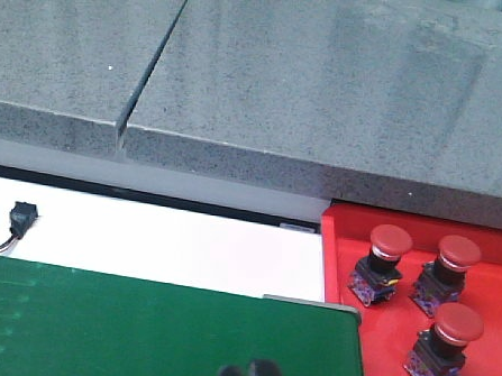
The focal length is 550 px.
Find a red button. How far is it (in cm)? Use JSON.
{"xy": [459, 324], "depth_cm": 42.7}
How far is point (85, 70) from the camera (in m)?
0.588
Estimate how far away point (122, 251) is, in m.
0.538
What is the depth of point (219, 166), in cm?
54.7
